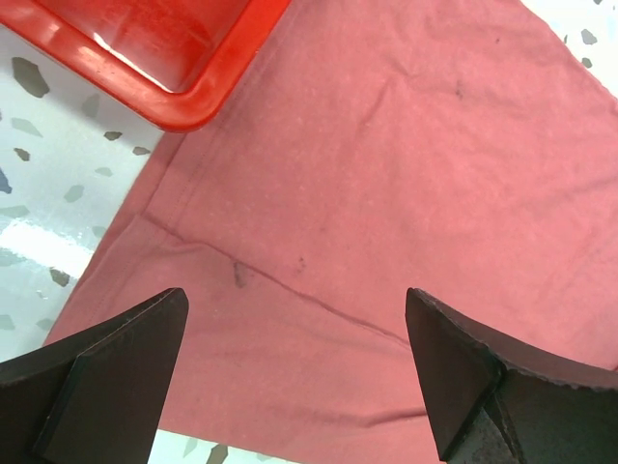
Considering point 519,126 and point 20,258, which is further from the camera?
point 519,126

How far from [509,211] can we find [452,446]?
10.09 inches

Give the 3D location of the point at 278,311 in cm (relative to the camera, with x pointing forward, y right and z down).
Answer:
(25.4, -2.5, 5.2)

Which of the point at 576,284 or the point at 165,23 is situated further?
the point at 576,284

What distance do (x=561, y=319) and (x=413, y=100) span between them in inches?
9.77

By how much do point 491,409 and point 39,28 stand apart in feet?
0.591

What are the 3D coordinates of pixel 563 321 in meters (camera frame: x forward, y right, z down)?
(0.348, 0.232, 0.081)

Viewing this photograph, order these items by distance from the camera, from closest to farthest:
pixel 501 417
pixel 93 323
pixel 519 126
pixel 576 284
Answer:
pixel 501 417 → pixel 93 323 → pixel 519 126 → pixel 576 284

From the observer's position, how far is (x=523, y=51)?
0.299m

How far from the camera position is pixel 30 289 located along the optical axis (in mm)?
205

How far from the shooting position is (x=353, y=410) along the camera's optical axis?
28.2cm

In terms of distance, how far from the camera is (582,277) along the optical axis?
350 millimetres

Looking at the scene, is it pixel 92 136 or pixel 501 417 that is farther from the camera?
pixel 92 136

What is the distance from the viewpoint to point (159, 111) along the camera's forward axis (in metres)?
0.146

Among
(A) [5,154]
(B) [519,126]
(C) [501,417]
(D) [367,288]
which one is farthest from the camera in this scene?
(B) [519,126]

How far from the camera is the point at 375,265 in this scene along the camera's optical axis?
27.5 centimetres

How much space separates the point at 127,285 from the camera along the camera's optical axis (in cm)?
22.1

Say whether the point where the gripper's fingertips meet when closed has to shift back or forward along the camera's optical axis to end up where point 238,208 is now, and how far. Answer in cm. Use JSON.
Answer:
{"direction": "forward", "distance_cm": 9.0}

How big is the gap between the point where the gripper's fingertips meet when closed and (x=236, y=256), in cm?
10.2

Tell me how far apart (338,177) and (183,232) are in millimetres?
107

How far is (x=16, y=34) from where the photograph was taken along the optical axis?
131 millimetres

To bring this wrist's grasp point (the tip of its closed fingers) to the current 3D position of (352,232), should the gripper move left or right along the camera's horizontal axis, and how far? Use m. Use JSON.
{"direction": "right", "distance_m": 0.035}

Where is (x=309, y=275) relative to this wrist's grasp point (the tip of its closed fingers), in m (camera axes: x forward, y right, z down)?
(0.110, 0.004, 0.003)

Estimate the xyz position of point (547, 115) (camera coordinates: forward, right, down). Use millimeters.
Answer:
(314, 195, -101)

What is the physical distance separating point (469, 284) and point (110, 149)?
274mm

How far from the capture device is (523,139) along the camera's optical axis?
30.8cm

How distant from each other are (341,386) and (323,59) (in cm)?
22.8
